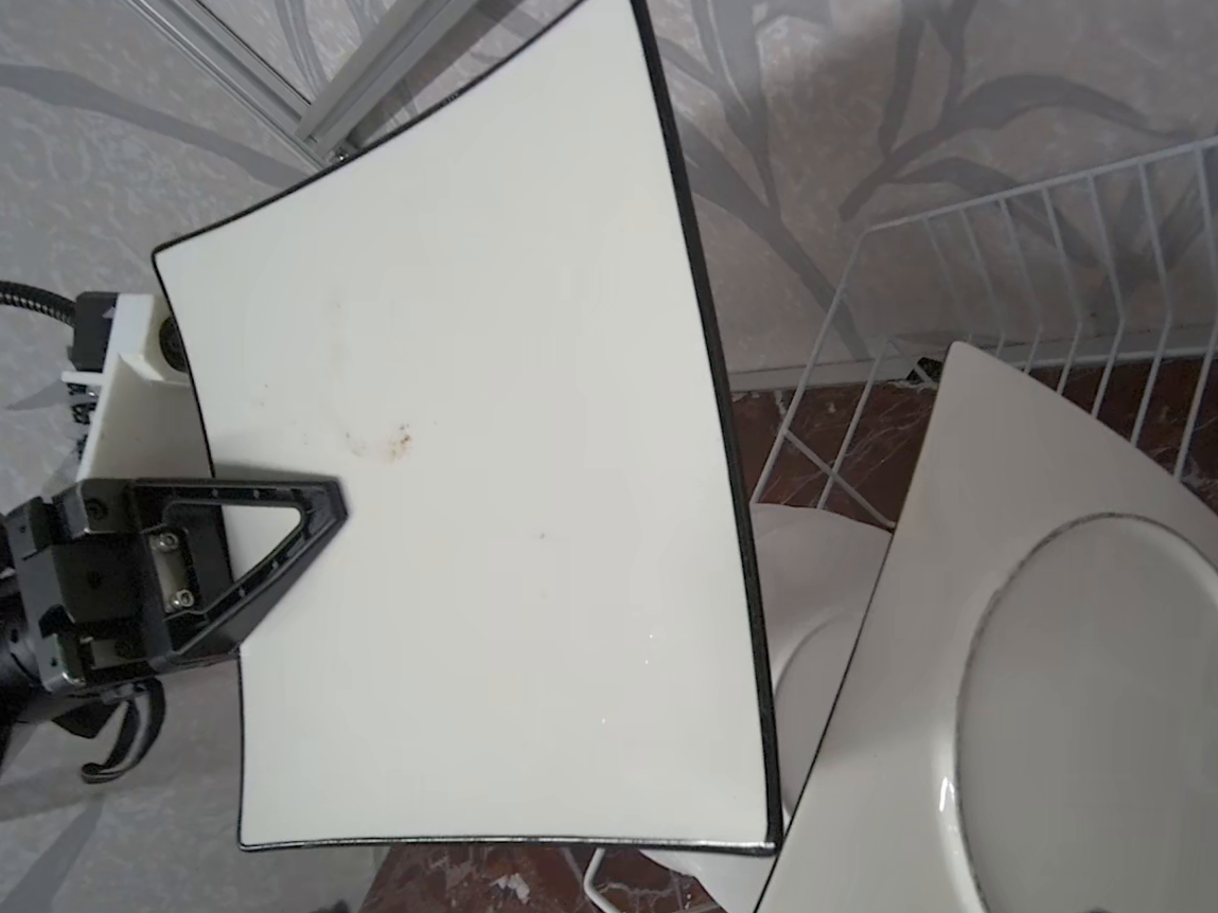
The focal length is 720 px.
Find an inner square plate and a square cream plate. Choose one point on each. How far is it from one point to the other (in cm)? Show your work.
Inner square plate: at (453, 327), depth ~ 22.5 cm
Square cream plate: at (1068, 711), depth ~ 23.6 cm
Offset across the image ~ 23.0 cm
Depth offset = 23.6 - 22.5 = 1.1 cm
Distance = sqrt(offset across the image**2 + depth offset**2) = sqrt(23.0**2 + 1.1**2) = 23.0 cm
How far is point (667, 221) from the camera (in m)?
0.185
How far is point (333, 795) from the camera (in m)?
0.252
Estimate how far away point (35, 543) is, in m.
0.245
